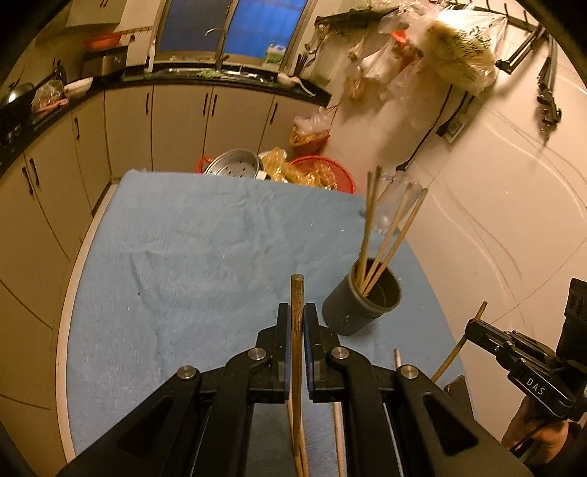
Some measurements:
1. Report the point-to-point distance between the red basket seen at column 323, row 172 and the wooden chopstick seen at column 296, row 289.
91.1 cm
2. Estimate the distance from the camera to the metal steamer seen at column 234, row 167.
81.5 cm
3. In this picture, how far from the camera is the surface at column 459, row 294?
48.7 cm
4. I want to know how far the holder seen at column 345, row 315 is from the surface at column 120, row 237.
37.2 cm
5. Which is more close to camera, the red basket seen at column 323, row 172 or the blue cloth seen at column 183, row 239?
the blue cloth
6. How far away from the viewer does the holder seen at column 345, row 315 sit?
29.1 cm
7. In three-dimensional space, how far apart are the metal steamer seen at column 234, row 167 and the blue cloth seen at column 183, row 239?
57.2 cm
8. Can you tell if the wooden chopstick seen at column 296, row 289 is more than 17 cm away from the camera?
no
